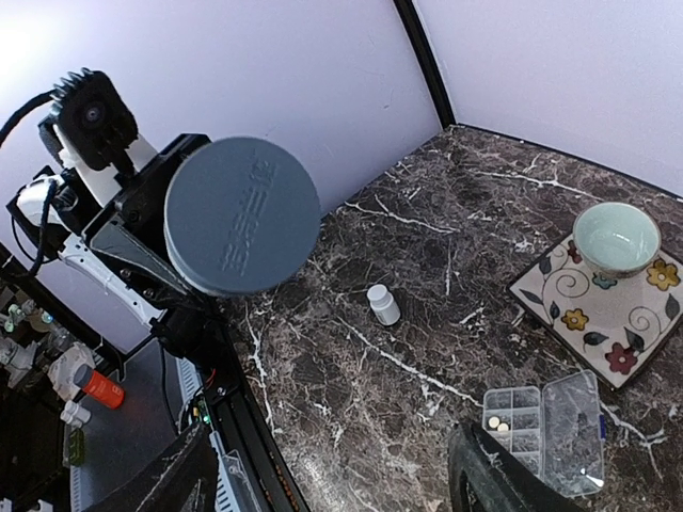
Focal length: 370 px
From the camera's view, does putting your hand on the right side of the grey cap at (242,205) and pushing move the grey cap at (242,205) toward the flowered tile at (615,322)?

no

If a bug swapped left and right in a detector, which object would it wrongly call the right one, the flowered tile at (615,322) or the small white bottle at (382,303)?

the small white bottle

Suppose the wrist-camera picture is spun 180 degrees. Of the small white bottle at (382,303) or the grey cap at (242,205), which ends up closer to the image's bottom?

the grey cap

If the photo is flipped horizontally, on which side of the grey cap at (242,205) would the small white bottle at (382,303) appear: right or left?

left

Of the statements the grey cap at (242,205) is nearer or the flowered tile at (615,322) is nearer, regarding closeness to the lens, which one holds?

the grey cap is nearer

If a waterline drawn on the image rose steadily from its bottom edge, which of the flowered tile at (615,322) or the grey cap at (242,205) would it reach last?

the grey cap

